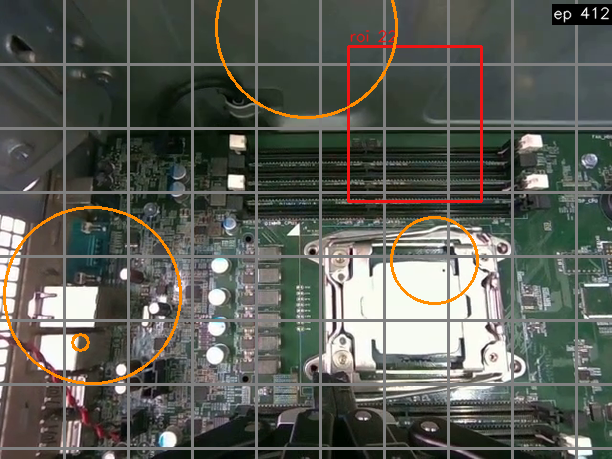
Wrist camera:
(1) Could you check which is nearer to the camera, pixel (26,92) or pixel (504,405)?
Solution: pixel (26,92)
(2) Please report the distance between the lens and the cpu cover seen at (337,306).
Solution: 17.7 centimeters
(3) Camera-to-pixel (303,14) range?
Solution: 12.7 centimeters
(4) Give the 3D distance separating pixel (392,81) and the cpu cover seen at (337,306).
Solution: 10.3 centimeters
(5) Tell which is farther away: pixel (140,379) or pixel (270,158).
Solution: pixel (270,158)
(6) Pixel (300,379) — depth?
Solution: 17.5 centimeters
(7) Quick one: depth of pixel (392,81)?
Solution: 16.2 centimeters
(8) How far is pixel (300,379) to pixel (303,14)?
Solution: 14.9 centimeters
